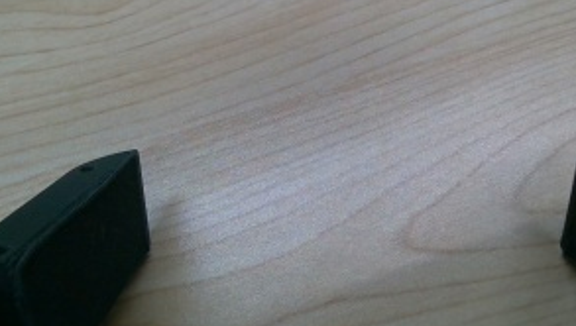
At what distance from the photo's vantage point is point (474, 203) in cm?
9.9

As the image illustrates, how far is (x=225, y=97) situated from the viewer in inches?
4.54

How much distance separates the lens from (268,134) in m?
0.110

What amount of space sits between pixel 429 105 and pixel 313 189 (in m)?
0.038

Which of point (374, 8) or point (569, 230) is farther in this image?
point (374, 8)

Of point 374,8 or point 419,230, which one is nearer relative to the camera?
point 419,230

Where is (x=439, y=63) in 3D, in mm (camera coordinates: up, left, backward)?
(28, -42, -114)

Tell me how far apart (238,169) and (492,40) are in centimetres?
8.0

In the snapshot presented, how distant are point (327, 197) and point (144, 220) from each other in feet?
0.134

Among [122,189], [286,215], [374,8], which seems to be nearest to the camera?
[122,189]

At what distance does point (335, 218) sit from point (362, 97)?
0.034m

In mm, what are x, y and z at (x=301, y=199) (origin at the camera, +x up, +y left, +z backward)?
(-9, -3, -103)

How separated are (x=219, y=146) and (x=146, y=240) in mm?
28

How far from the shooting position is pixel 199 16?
126mm

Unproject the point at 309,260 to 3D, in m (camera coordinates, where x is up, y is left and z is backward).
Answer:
(-0.022, -0.005, -0.097)

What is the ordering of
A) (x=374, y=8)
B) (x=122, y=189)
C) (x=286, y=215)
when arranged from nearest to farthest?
(x=122, y=189), (x=286, y=215), (x=374, y=8)

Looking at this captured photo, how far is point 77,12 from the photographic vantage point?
130 mm

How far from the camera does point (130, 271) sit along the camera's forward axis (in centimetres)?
8.5

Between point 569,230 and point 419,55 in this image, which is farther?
point 419,55

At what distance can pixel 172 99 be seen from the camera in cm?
11.6

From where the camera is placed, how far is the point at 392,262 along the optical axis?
96mm

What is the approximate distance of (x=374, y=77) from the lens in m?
0.114

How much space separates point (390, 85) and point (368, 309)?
5.7 cm
